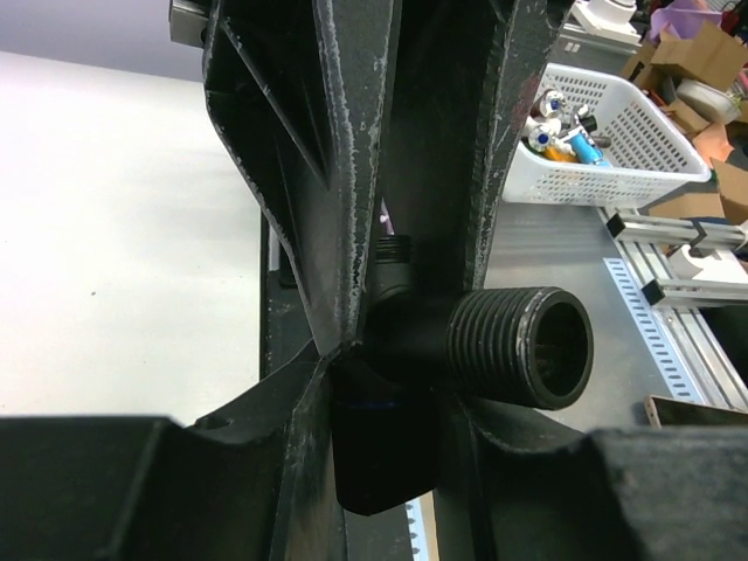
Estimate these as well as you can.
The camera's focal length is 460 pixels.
For alignment with the black faucet at (468, 345), the direction of travel is right.
The distance between the lens and the black faucet at (468, 345) is 8.0 centimetres.
